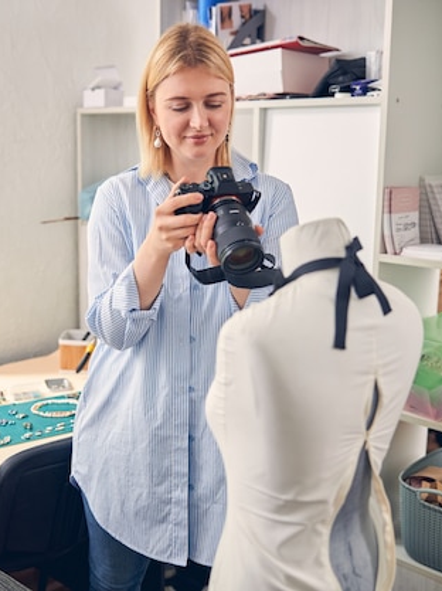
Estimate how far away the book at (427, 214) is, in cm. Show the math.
Endpoints: (424, 177), (427, 244)
True size ≈ 17.9 cm
Size in the image = sqrt((427 - 424)^2 + (244 - 177)^2) = 67 px
Focal length ≈ 770 px
Distance from the camera = focal length * true size / size in the image = 770 * 17.9 / 67 = 205.7 cm
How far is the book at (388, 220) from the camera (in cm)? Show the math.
Endpoints: (385, 187), (391, 254)
True size ≈ 17.3 cm
Size in the image = sqrt((391 - 385)^2 + (254 - 187)^2) = 67 px
Distance from the camera = focal length * true size / size in the image = 770 * 17.3 / 67 = 198.8 cm
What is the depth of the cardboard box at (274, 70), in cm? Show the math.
Endpoints: (233, 71), (329, 67)
True size ≈ 27.0 cm
Size in the image = sqrt((329 - 233)^2 + (71 - 67)^2) = 96 px
Distance from the camera = focal length * true size / size in the image = 770 * 27.0 / 96 = 216.6 cm
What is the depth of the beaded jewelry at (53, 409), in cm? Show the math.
Endpoints: (30, 409), (76, 407)
True size ≈ 13.8 cm
Size in the image = sqrt((76 - 30)^2 + (409 - 407)^2) = 46 px
Distance from the camera = focal length * true size / size in the image = 770 * 13.8 / 46 = 231.0 cm
